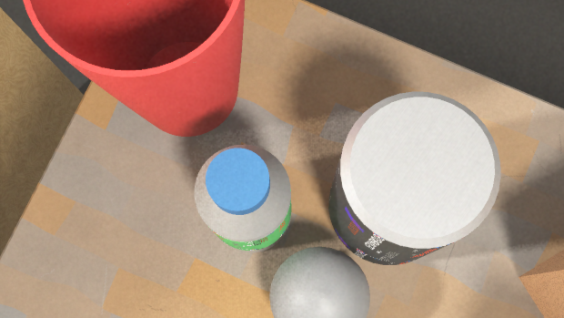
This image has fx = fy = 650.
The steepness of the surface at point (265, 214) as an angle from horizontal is 59 deg.
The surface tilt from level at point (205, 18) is 83 deg.
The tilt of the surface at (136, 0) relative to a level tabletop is 84 deg.
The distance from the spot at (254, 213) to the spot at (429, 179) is 8.5 centimeters.
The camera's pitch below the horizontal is 76 deg.
